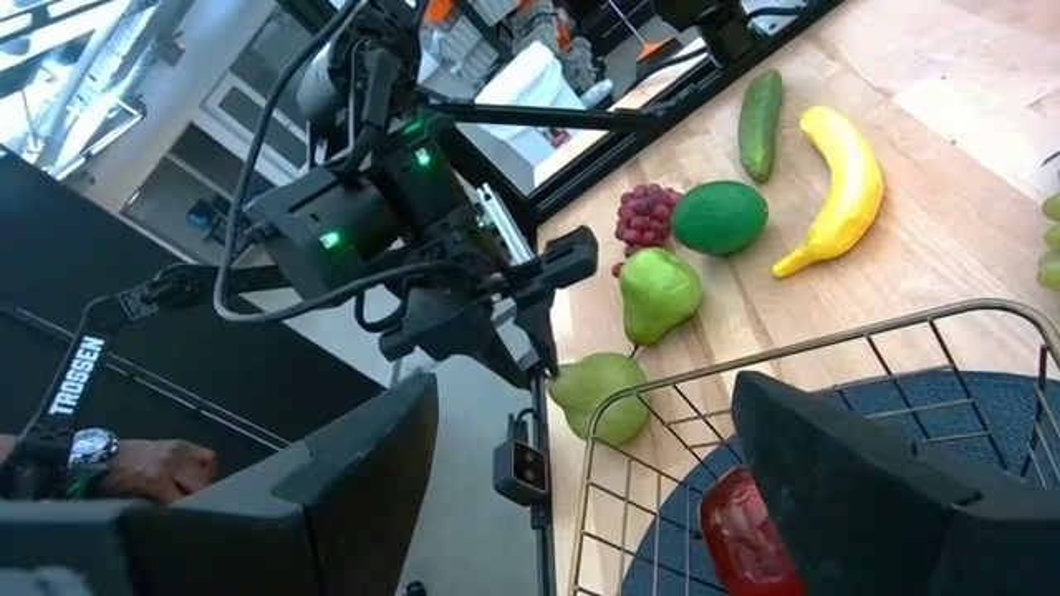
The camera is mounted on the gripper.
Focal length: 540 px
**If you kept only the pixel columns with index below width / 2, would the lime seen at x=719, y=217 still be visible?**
No.

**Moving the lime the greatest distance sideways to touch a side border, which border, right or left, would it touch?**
Left.

